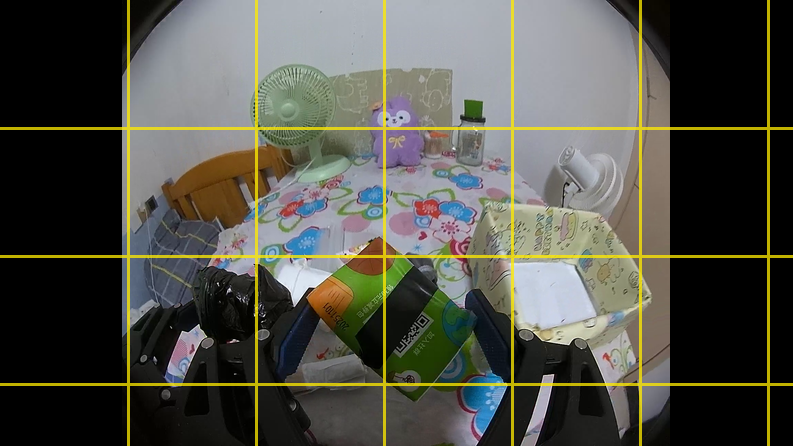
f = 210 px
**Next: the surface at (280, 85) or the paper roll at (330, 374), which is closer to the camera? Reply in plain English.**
The paper roll at (330, 374).

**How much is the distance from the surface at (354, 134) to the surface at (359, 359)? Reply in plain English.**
25.6 inches or so.

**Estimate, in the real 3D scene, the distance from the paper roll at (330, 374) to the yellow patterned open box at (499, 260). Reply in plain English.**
They're about 7.3 inches apart.

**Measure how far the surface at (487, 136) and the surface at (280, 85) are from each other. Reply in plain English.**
~25.3 inches

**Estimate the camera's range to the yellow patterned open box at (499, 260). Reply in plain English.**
Close to 6.1 inches.

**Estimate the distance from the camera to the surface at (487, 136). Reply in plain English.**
Its depth is about 24.4 inches.

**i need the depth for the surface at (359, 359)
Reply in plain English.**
Somewhere near 6.8 inches.

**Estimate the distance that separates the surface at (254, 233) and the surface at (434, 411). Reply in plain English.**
17.3 inches

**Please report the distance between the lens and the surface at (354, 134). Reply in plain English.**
Around 24.9 inches.

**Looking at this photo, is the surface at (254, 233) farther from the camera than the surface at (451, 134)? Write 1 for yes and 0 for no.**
0

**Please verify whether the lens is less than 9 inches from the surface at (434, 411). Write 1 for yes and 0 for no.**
1

